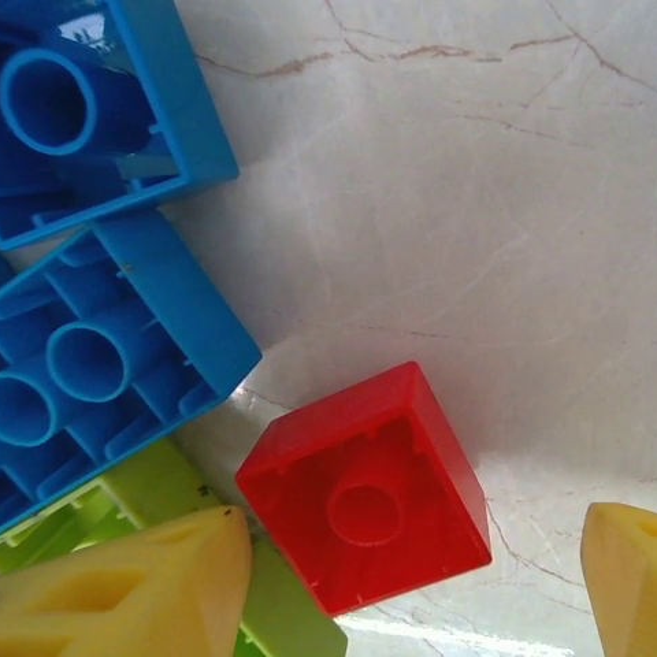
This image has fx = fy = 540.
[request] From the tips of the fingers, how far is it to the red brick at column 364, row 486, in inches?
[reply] ~0.6 in
